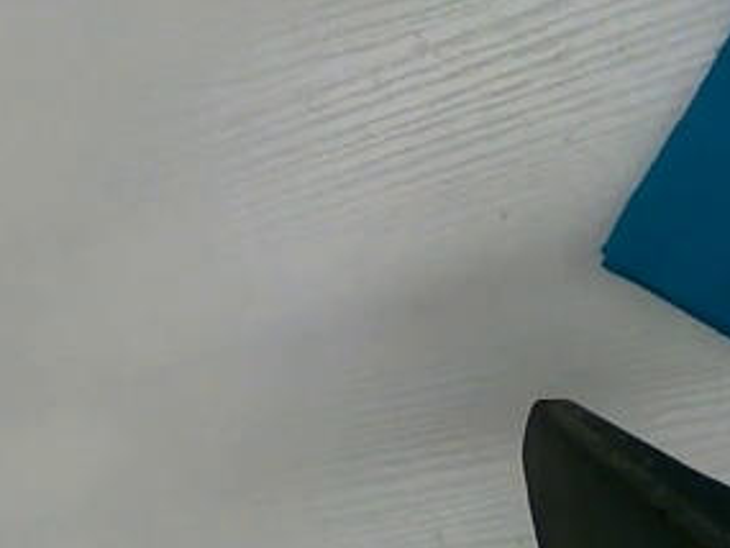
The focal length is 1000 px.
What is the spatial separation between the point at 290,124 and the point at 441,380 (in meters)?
0.092

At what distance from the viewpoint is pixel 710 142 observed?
11.42 inches

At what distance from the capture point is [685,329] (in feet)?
0.981

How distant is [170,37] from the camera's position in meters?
0.316

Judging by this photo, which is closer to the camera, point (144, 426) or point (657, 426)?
point (657, 426)

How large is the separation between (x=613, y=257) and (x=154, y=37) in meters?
0.157

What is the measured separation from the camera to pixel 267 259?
318 mm

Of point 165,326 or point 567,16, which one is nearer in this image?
point 567,16

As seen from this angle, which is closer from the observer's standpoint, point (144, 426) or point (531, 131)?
point (531, 131)

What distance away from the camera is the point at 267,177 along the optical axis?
0.316 m

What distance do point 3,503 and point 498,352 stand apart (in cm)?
18.2

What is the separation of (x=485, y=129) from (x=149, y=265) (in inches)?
4.56

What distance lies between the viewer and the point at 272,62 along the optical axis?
0.312 meters

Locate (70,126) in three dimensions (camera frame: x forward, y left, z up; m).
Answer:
(0.325, 0.098, 0.049)

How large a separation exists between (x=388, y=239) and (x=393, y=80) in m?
0.048

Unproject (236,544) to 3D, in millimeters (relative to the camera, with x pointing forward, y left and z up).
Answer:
(331, 43, -91)

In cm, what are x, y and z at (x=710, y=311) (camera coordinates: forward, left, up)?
(29.4, -9.8, -1.1)

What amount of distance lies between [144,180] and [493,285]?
116 mm

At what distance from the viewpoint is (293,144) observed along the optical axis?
0.313 meters

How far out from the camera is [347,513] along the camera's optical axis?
0.323 metres

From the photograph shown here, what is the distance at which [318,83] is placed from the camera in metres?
0.310
